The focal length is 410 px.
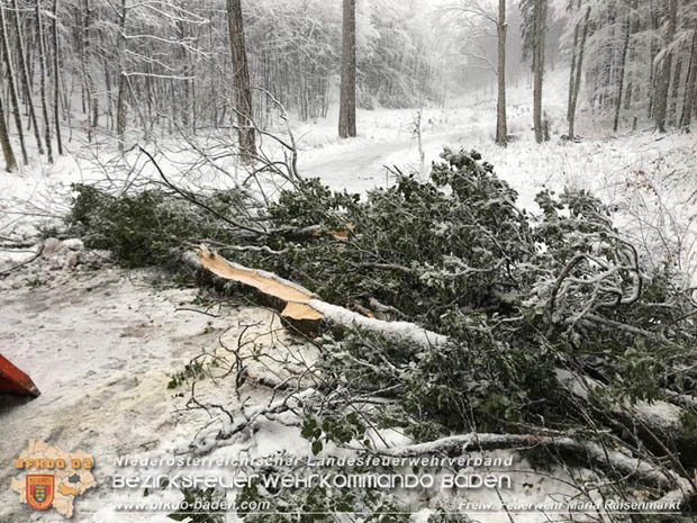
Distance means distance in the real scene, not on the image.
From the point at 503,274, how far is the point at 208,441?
6.67ft

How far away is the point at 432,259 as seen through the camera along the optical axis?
3164 mm

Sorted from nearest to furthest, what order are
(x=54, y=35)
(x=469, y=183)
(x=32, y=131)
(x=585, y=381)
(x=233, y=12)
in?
1. (x=585, y=381)
2. (x=469, y=183)
3. (x=233, y=12)
4. (x=54, y=35)
5. (x=32, y=131)

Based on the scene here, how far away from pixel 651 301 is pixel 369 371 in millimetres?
1628

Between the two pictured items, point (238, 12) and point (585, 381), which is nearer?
point (585, 381)

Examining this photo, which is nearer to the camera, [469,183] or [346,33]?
[469,183]

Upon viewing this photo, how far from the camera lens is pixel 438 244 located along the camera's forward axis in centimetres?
290

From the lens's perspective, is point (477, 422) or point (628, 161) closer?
point (477, 422)

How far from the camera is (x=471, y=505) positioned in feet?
5.63

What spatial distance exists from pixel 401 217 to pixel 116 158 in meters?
4.75

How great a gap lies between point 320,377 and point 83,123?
19.5 meters

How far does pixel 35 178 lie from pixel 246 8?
19.8 m

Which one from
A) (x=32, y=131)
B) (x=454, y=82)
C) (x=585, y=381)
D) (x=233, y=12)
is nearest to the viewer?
(x=585, y=381)

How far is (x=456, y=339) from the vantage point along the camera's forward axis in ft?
6.82

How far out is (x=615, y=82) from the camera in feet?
71.3

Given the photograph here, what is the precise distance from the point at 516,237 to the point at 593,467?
1462 millimetres

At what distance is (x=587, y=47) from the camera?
1914cm

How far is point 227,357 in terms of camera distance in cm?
300

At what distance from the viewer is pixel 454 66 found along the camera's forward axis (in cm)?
4578

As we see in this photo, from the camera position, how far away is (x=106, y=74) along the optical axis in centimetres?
2258

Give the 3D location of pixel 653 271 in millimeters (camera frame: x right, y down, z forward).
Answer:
(1793, 59, 2436)

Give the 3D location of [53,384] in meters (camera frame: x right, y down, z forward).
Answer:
(-1.97, 0.82, 2.76)

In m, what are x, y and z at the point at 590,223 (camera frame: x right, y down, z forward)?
(1.33, -0.21, 2.28)
